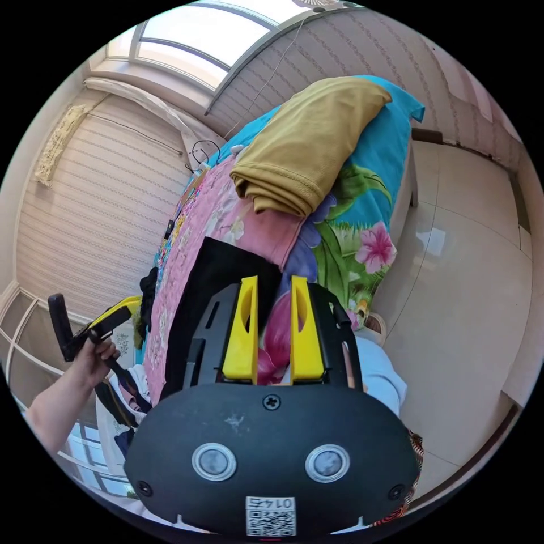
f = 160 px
The camera is separated from the spot at <194, 241> by 51.4cm.
Measured from the camera, the spot at <352, 221> is 17.8cm away.
The spot at <166, 152> appears at a camera distance of 131.4cm.
The z-distance from the camera to the spot at <278, 205> is 17.7cm.
From where the picture was taken, the spot at <359, 224> is about 17.7cm away.
Along the camera's viewing axis, the spot at <305, 264> is 19.3cm out.
From the spot at <194, 153> to the spot at <194, 241> it is 169.5cm.
The camera is separated from the spot at <194, 153> by 138.4cm.
